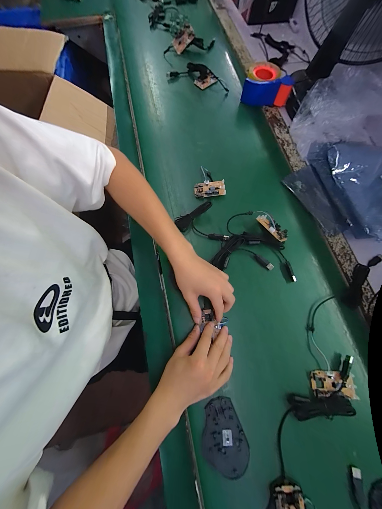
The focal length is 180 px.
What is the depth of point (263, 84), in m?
0.544
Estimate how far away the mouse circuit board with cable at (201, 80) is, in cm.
60.5
